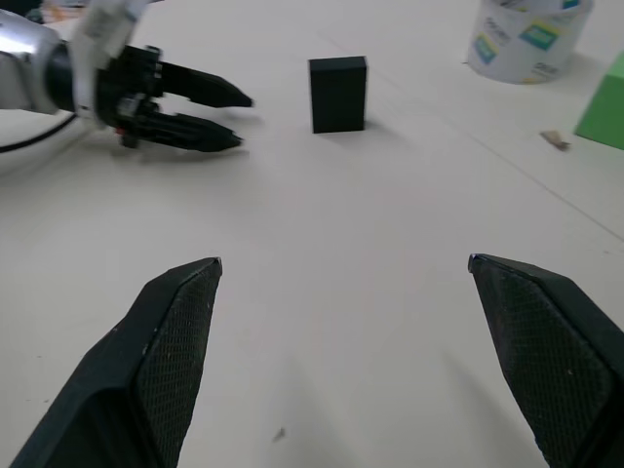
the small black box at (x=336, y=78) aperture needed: 43 millimetres
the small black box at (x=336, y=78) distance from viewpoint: 290 millimetres
